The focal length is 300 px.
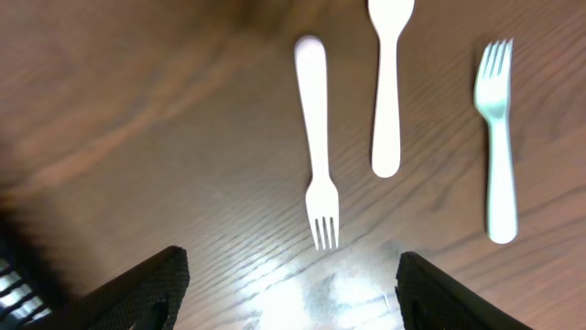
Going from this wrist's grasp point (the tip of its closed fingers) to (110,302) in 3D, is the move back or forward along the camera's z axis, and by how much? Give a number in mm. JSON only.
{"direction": "back", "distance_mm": 31}

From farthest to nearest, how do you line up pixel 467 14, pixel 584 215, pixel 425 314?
pixel 584 215
pixel 467 14
pixel 425 314

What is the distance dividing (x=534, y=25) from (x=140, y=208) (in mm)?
338

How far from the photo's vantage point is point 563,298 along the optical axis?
26.4cm

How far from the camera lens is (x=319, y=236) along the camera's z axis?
246 mm

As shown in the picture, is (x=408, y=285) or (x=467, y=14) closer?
(x=408, y=285)

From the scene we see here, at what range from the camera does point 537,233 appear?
0.829ft

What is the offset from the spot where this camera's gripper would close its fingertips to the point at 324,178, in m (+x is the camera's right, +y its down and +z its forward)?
(0.027, -0.023, 0.140)

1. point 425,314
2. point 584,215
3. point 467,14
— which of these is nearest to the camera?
point 425,314

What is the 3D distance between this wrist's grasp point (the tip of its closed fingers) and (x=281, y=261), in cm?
16.1

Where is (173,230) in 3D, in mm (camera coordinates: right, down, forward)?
(-95, 54, 241)

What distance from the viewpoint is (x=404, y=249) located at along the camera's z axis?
0.824 feet

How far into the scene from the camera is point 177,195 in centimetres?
23.7

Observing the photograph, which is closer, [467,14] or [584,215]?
[467,14]

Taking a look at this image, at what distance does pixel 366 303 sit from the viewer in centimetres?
25.8

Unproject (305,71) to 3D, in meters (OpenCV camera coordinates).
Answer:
(0.011, -0.069, 0.222)

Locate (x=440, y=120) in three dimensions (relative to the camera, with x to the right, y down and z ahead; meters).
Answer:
(0.119, -0.034, 0.234)

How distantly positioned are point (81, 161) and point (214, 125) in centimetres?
10.8

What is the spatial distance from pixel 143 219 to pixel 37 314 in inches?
3.90

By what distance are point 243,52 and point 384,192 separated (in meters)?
0.155

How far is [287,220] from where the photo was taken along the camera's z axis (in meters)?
0.243

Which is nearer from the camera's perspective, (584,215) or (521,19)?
(521,19)

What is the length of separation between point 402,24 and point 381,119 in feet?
0.234

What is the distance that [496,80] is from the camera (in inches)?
9.02

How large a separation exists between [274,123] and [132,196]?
12.7 centimetres

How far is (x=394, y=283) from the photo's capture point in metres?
0.256

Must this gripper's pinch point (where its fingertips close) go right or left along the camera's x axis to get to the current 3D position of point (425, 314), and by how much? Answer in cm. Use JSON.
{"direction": "right", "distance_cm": 3.7}
